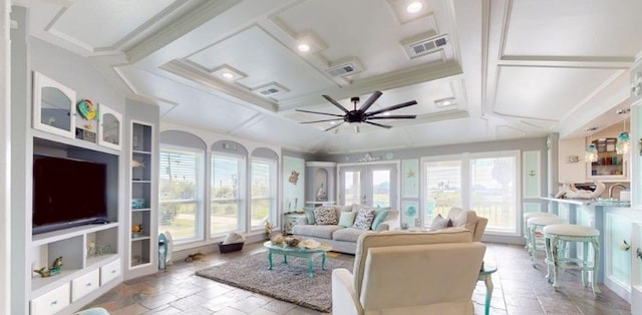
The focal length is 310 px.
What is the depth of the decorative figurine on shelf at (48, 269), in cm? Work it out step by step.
Edges: (33, 272), (62, 257)
Real span ≈ 32.4 cm
Span in the image = √((62 - 33)² + (272 - 257)²) = 33 px
Depth = focal length · real span / span in the image = 310 · 32.4 / 33 = 304.4 cm
